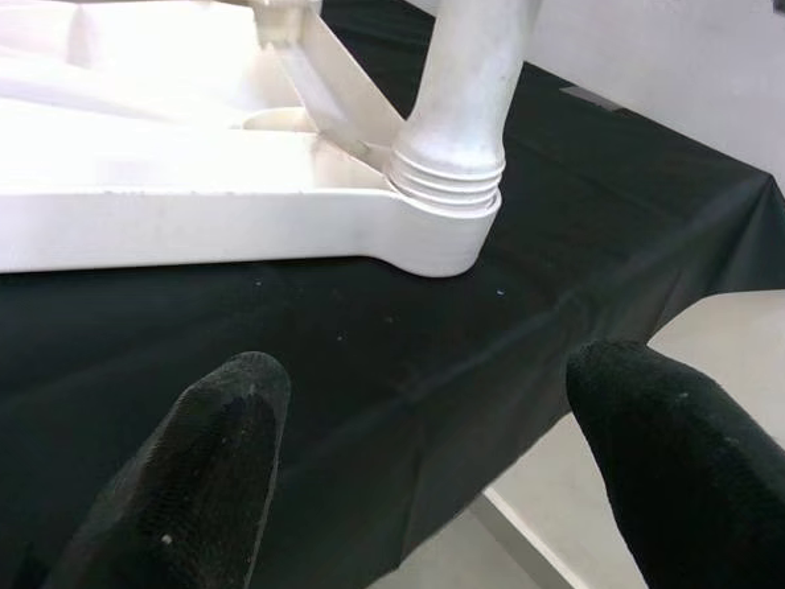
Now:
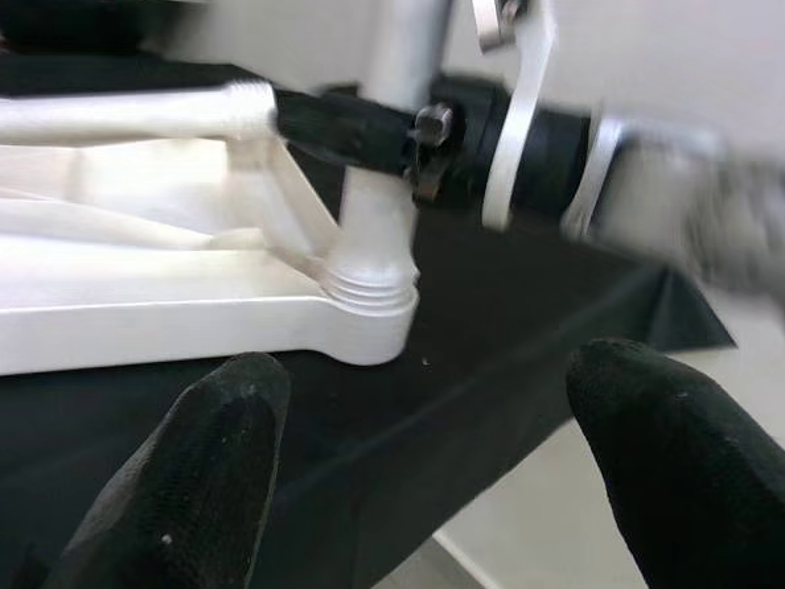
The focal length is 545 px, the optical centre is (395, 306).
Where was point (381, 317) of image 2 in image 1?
[459, 219]
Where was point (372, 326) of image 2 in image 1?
[446, 230]
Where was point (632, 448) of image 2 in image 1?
on the gripper
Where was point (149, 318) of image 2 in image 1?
[188, 207]
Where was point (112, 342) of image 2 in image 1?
[145, 235]
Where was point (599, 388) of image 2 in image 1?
on the gripper
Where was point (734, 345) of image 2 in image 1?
out of view
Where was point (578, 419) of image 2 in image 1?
on the gripper
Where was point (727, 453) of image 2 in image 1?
on the gripper
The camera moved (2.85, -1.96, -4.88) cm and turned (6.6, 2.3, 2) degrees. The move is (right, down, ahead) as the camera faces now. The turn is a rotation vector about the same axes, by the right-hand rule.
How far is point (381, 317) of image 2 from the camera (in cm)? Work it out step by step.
Match in image 1: (459, 219)
Lens distortion: small
Without the rotation = (459, 219) rotated by (-6.6, -2.3, -2) degrees = (434, 281)
Disparity in x = 434 - 381 = 53 px
Pixels from centre = 434 - 395 = 39 px
Depth = (focal length * move right - pixels from centre * move ahead) / disparity = (545 * 2.85 - 39 * (-4.88)) / 53 = (1553.25 - (-190.32)) / 53 = 1743.57 / 53 = 32.9 cm
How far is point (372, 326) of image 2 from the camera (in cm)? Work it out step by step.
Match in image 1: (446, 230)
Lens distortion: small
Without the rotation = (446, 230) rotated by (-6.6, -2.3, -2) degrees = (422, 292)
Disparity in x = 422 - 372 = 50 px
Pixels from centre = 422 - 395 = 27 px
Depth = (focal length * move right - pixels from centre * move ahead) / disparity = (545 * 2.85 - 27 * (-4.88)) / 50 = (1553.25 - (-131.76)) / 50 = 1685.01 / 50 = 33.7 cm
